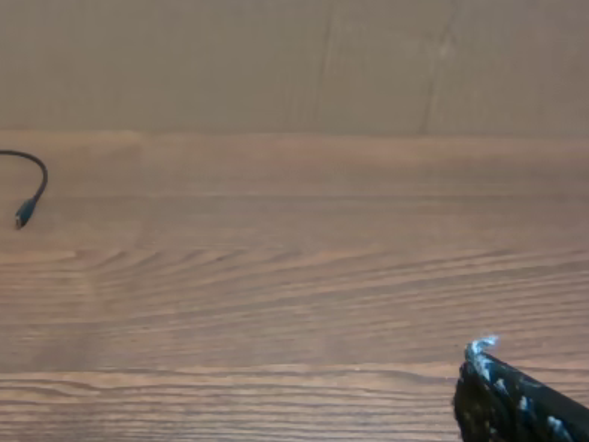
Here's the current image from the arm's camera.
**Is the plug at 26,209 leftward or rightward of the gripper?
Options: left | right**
left

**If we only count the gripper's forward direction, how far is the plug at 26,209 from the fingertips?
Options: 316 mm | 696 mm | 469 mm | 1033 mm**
316 mm

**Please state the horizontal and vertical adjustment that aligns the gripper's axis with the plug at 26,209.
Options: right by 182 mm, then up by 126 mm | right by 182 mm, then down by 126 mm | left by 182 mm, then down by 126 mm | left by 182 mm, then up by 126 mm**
left by 182 mm, then down by 126 mm

